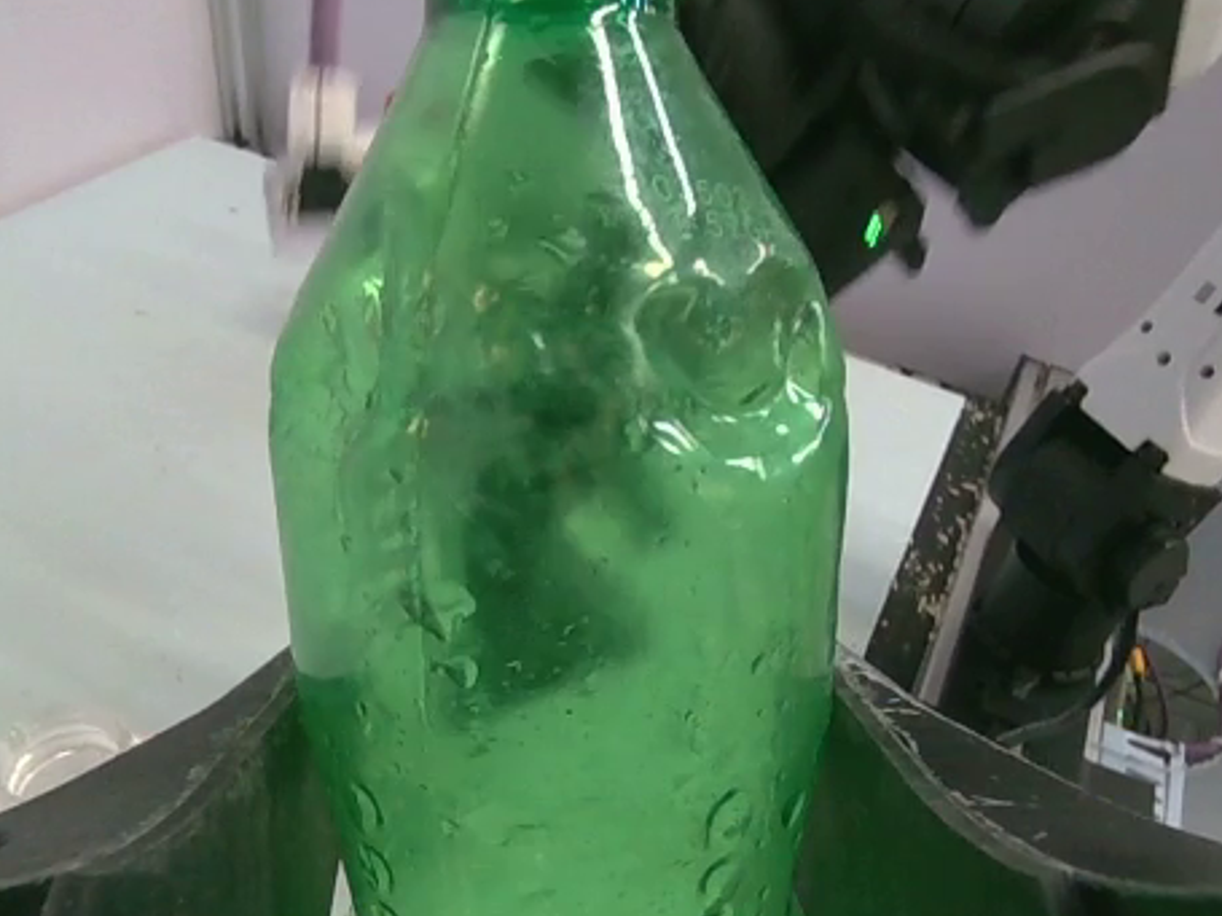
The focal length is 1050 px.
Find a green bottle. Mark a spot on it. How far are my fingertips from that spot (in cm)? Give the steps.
Where the fingertips would meet: pixel (573, 648), depth ≈ 14.9 cm
Green bottle: pixel (551, 543), depth ≈ 9.4 cm
Ahead = object depth - fingertip depth = 9.4 - 14.9 = -5.5 cm
Right of the fingertips ≈ -0.1 cm
Down from the fingertips ≈ -1.6 cm
Straight-line distance = sqrt(ahead^2 + right^2 + down^2) = sqrt((-5.5)^2 + (-0.1)^2 + (-1.6)^2) = 5.7 cm
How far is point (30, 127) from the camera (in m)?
0.781
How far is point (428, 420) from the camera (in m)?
0.094
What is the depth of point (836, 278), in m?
0.296
